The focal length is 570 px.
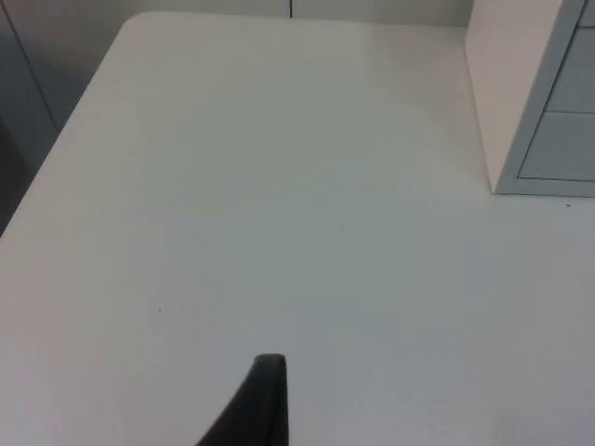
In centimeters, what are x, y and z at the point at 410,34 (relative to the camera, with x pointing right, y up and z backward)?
(13.6, 24.7, -71.3)

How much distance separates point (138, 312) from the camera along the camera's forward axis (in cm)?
44.7

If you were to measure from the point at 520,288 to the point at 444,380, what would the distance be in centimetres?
10.9

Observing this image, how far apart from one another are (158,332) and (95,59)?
515mm

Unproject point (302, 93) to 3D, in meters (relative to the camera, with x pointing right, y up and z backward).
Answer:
(0.002, 0.156, -0.636)

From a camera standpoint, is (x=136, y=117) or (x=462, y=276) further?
(x=136, y=117)

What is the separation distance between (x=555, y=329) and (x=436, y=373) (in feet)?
0.338

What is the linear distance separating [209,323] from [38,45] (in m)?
0.560

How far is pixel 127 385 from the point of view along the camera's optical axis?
407 mm

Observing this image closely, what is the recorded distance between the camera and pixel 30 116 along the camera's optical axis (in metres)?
0.878

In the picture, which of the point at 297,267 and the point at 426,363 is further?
the point at 297,267

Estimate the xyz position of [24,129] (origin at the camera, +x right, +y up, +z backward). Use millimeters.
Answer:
(-430, 161, -896)

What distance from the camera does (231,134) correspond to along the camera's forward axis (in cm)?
59.0

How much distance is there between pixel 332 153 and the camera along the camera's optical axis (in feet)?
1.870

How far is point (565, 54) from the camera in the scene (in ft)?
1.377

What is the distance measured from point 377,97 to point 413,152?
0.314ft

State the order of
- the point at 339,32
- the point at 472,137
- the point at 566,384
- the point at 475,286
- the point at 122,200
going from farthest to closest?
the point at 339,32 → the point at 472,137 → the point at 122,200 → the point at 475,286 → the point at 566,384

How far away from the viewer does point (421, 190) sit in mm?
537

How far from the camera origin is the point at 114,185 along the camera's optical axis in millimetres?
539

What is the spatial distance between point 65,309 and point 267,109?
0.296 m

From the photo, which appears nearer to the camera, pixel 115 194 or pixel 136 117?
pixel 115 194

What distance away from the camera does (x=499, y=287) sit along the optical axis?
1.526ft

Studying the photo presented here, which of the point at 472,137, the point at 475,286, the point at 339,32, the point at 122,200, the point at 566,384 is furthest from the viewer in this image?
the point at 339,32
